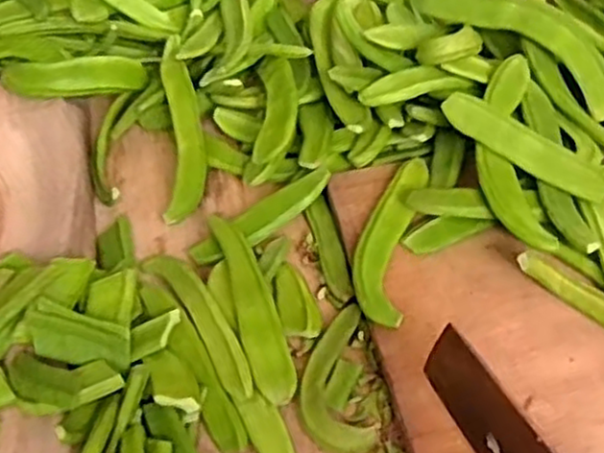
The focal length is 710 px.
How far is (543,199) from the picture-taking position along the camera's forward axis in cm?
60.5

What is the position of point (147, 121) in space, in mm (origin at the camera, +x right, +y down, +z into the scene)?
(-164, -111, 777)

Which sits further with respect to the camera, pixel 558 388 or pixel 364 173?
pixel 364 173

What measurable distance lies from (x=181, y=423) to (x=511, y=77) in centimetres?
41.4

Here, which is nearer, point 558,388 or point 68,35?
point 558,388

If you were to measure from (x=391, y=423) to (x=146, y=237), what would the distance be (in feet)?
0.942

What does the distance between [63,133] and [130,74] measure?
0.104 meters

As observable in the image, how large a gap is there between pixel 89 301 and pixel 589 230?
0.409 m

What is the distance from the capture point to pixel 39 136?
0.705 m

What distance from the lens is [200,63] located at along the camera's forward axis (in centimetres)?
78.1

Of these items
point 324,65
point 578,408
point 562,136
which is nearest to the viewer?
point 578,408

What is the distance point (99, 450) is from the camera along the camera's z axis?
1.568ft

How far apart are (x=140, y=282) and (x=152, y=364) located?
100 mm

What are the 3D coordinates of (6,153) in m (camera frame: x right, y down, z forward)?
(-0.277, -0.068, 0.692)

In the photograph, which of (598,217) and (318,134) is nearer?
(598,217)

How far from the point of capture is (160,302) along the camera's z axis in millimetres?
608

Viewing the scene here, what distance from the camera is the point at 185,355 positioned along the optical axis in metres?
0.569

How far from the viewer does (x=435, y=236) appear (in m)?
0.614

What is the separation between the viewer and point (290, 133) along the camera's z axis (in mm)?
688

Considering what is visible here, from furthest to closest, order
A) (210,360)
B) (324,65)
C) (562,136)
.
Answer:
(324,65), (562,136), (210,360)

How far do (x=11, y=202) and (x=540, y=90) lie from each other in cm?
49.2

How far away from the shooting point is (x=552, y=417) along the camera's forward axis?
50.6 cm

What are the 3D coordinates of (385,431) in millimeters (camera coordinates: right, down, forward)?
(64, 157, 535)
